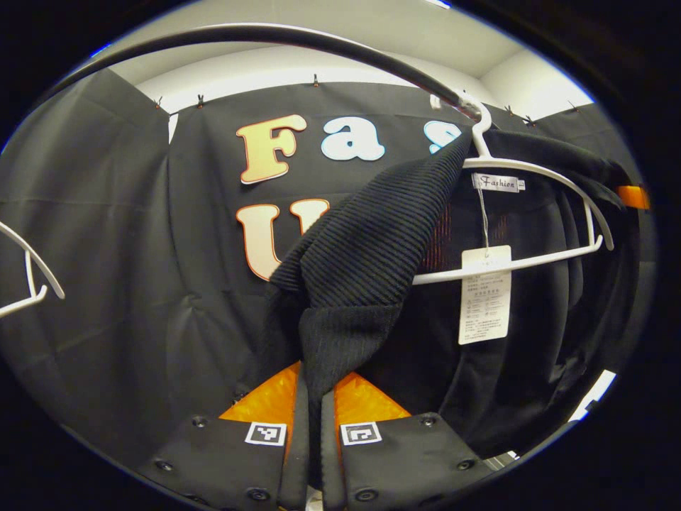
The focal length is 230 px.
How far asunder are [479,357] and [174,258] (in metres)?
0.874

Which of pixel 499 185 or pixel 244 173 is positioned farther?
pixel 244 173

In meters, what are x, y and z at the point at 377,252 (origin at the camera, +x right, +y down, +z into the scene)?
(0.020, -0.002, 0.118)

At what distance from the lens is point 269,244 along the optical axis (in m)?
0.715

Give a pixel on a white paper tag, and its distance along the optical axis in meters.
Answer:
[484, 294], 0.156 meters

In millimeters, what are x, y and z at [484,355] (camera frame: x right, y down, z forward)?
(136, 102, 157)

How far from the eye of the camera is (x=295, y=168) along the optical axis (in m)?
0.743

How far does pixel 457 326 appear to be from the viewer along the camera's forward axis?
162 millimetres

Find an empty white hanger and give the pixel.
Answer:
(21, 277)

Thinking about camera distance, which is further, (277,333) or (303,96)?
(303,96)

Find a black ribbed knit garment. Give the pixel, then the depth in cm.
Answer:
(372,248), 11.9 cm

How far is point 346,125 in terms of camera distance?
770 mm

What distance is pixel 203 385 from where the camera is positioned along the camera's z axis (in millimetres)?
596

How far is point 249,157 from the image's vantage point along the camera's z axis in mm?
741

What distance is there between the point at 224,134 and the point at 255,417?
105.1 cm

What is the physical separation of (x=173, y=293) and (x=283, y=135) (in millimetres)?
788

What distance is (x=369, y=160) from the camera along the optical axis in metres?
0.754

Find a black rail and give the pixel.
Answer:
(287,35)

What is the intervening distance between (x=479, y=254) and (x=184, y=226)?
0.873 m

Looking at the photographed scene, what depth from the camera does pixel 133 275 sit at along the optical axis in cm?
45.1
